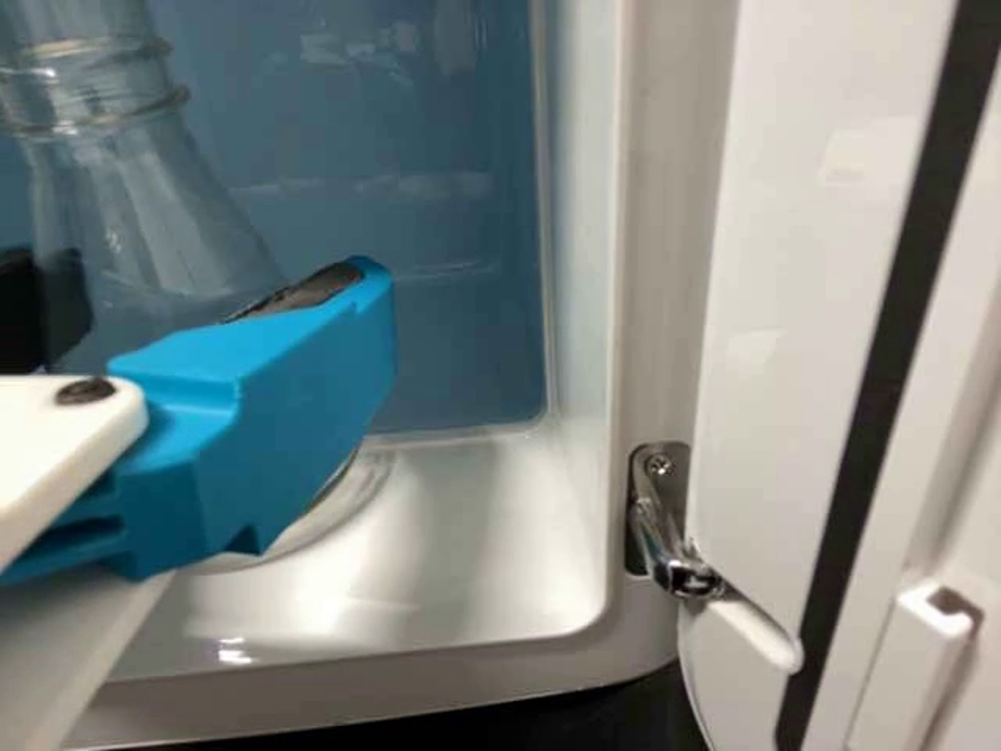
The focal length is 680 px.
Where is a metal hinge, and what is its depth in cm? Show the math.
Location: (659, 465)
Edges: (648, 445), (689, 598)
Size in pixels = √((689 - 648)² + (598 - 445)²) = 158 px
Physical size ≈ 2.8 cm
Depth = focal length · physical size / size in pixels = 680 · 2.8 / 158 = 12.1 cm
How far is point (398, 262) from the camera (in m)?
0.192
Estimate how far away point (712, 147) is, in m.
0.097
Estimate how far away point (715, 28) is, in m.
0.090
